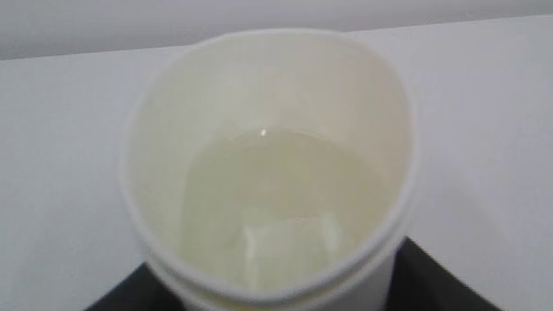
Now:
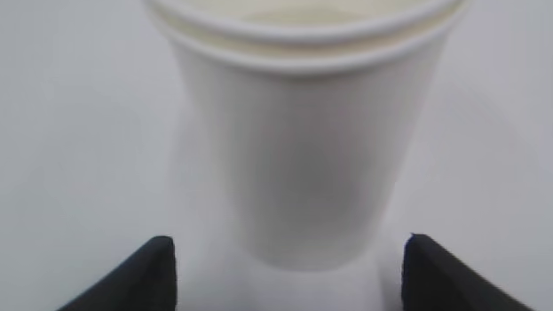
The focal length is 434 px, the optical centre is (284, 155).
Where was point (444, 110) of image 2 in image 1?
[429, 191]
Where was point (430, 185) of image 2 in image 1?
hidden
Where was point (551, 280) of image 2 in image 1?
out of view
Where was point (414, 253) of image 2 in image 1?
on the gripper
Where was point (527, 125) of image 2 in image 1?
[514, 207]
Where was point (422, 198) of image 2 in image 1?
hidden
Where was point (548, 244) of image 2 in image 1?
out of view
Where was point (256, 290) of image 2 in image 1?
out of view
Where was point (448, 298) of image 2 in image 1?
on the gripper
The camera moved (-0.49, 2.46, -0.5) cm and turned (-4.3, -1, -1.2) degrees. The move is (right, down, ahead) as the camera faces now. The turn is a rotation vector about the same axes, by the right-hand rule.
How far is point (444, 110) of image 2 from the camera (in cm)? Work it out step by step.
Same point in image 1: (429, 191)
Lens distortion: small
Corrected for the turn = (429, 191) rotated by (4.3, 1, 1.2) degrees = (436, 162)
Disparity in y = 162 - 110 = 52 px
Pixels from centre = 162 - 155 = 7 px
Depth = (focal length * move down - pixels from centre * move ahead) / disparity = (434 * 2.46 - 7 * (-0.5)) / 52 = (1067.64 - (-3.5)) / 52 = 1071.14 / 52 = 20.6 cm
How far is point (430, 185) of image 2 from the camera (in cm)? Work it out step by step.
Same point in image 1: hidden, so can't triangulate
Estimated depth ~ 17.2 cm
